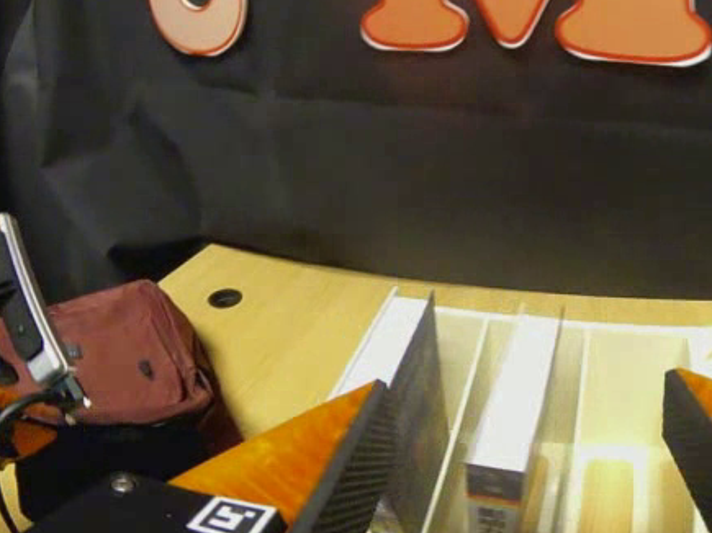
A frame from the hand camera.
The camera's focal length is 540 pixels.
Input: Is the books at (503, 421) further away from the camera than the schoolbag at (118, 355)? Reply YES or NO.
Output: NO
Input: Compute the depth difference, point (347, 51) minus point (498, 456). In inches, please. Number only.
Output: 13.8
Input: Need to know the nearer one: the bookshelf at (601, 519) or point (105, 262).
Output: bookshelf at (601, 519)
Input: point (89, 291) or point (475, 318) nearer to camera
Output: point (475, 318)
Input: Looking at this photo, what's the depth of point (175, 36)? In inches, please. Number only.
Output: 27.6
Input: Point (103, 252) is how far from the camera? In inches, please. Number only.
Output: 31.0
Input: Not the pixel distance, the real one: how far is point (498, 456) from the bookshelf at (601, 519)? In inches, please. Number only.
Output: 10.5
